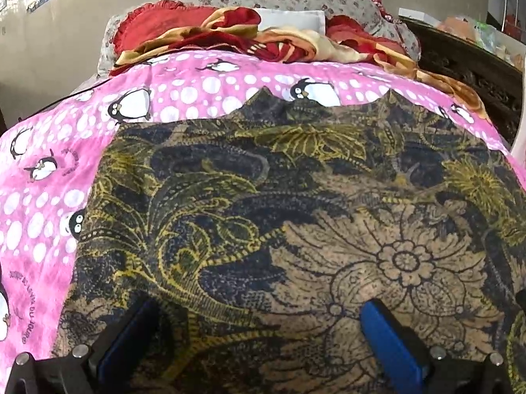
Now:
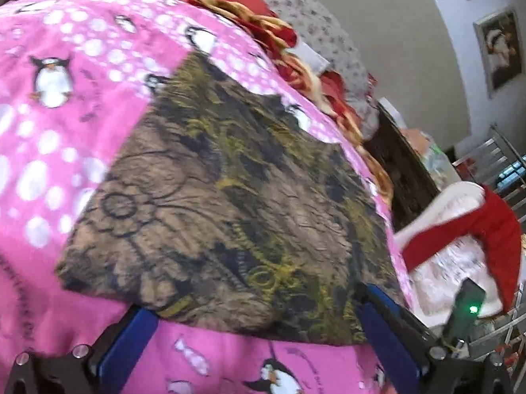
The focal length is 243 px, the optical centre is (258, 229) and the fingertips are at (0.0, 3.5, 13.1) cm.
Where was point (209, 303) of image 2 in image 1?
out of view
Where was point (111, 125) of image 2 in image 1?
[49, 326]
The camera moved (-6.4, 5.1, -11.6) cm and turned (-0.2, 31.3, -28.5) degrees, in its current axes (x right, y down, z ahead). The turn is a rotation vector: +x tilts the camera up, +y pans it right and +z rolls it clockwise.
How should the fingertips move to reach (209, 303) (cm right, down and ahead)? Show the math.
Match in image 1: out of view, so can't triangulate
Estimated depth ≈ 11.8 cm
Right of the camera ≈ -2.5 cm
Down from the camera ≈ 3.8 cm
Offset = (right, down, depth) − fingertips = (-2.5, 3.8, 11.8) − (0.0, 3.5, 13.1) = (-2.5, 0.3, -1.3) cm
Is that point where the fingertips would close? maybe
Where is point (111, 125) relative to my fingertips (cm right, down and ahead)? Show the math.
Match in image 1: (49, 326)
Lens distortion: too large to triangulate
Estimated depth ≈ 12.6 cm
Right of the camera ≈ -9.6 cm
Down from the camera ≈ -6.7 cm
Offset = (right, down, depth) − fingertips = (-9.6, -6.7, 12.6) − (0.0, 3.5, 13.1) = (-9.6, -10.2, -0.5) cm
Is that point where the fingertips would close? no
